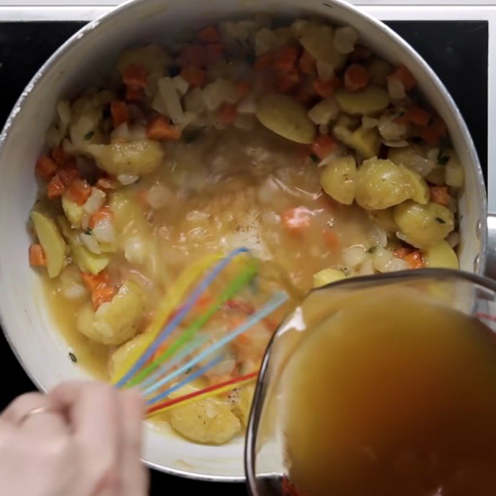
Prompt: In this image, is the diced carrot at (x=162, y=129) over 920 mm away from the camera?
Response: Nope.

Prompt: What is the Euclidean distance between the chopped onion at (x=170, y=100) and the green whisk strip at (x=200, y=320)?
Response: ~112 mm.

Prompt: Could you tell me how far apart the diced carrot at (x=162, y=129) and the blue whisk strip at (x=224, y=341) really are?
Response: ~111 mm.

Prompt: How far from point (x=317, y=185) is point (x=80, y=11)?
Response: ~149 mm.

